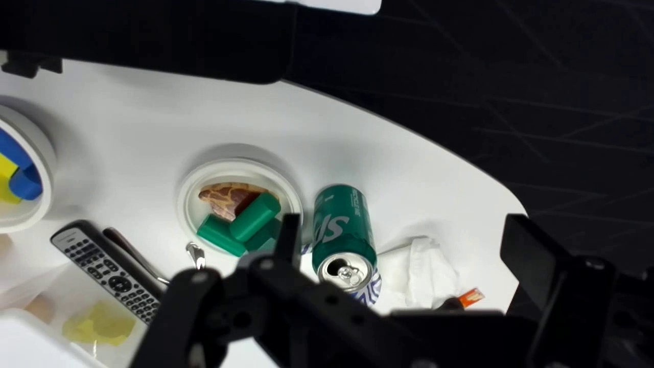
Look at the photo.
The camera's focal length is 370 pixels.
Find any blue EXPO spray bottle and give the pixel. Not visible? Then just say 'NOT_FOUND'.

NOT_FOUND

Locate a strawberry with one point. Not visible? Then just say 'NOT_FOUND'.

NOT_FOUND

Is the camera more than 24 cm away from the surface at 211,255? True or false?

True.

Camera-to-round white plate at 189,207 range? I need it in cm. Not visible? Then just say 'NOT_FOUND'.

Close to 45.9 cm.

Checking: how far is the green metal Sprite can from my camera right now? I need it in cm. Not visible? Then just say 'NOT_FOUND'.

The green metal Sprite can sits about 38.9 cm away.

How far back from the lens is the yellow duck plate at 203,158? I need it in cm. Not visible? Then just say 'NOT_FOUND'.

NOT_FOUND

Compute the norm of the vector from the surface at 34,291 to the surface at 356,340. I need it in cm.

About 58.8 cm, straight-line.

